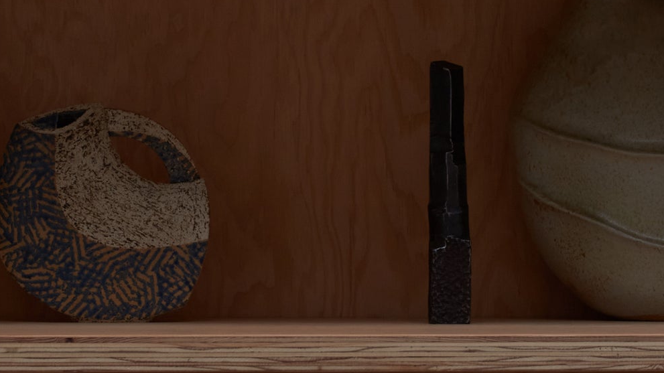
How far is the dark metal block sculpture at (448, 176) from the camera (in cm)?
118.5
